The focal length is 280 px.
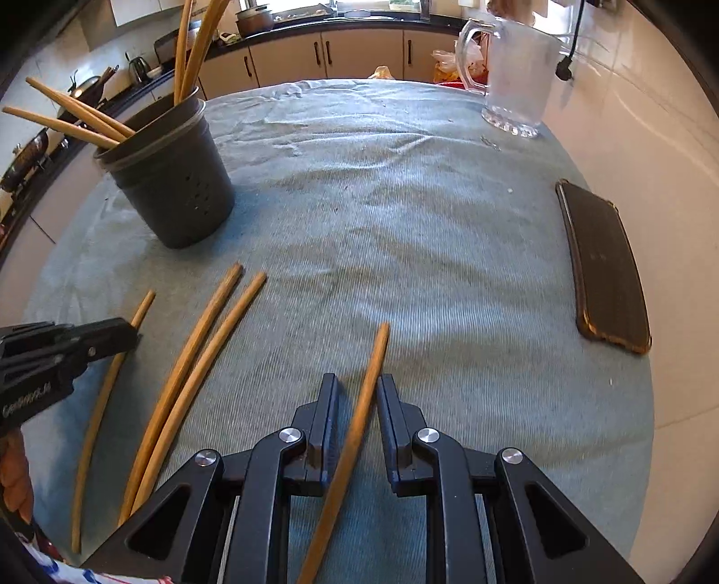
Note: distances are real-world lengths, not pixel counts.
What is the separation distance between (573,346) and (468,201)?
0.413ft

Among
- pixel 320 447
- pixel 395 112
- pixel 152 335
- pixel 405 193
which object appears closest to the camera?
pixel 320 447

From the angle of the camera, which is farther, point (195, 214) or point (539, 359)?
point (195, 214)

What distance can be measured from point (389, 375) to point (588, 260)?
0.169 meters

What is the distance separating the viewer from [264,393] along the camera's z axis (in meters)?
0.128

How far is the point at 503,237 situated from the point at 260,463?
18.7cm

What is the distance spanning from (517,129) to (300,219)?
0.287 metres

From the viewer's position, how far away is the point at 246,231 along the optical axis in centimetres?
17.9

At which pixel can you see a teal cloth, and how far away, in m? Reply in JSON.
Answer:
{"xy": [404, 202], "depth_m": 0.182}

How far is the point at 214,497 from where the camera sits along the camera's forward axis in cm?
5.6

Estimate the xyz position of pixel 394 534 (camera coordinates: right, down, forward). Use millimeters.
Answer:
(18, 102, 94)

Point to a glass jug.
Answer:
(517,77)

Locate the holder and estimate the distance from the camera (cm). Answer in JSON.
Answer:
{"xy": [175, 188], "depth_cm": 13.5}

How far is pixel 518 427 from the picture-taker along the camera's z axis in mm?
112

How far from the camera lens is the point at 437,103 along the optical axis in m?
0.271

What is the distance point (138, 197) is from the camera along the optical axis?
0.418ft

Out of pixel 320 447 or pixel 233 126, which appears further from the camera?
pixel 233 126

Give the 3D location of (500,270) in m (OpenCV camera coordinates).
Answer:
(0.091, -0.025, 0.153)

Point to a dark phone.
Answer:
[602, 269]

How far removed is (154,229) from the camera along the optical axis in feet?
0.525

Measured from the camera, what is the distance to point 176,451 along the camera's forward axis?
11.3 centimetres
